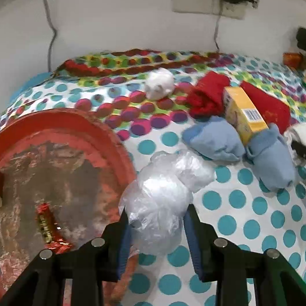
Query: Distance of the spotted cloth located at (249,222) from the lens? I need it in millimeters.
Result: 180 mm
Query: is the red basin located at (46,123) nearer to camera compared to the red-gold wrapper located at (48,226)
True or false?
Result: False
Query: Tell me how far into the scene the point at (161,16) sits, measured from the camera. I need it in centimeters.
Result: 29.5 cm
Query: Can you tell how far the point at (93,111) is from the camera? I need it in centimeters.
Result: 28.5 cm
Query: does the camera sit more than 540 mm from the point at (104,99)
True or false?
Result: False
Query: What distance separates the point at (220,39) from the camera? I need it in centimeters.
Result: 34.7 cm
